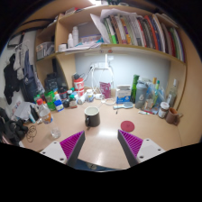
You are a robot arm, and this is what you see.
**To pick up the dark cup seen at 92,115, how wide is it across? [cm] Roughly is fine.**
8 cm

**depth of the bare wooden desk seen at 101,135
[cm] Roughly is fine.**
42 cm

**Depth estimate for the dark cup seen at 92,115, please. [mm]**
434 mm

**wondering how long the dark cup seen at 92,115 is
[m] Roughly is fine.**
0.12 m

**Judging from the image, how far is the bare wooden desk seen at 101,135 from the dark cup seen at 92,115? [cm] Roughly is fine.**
13 cm

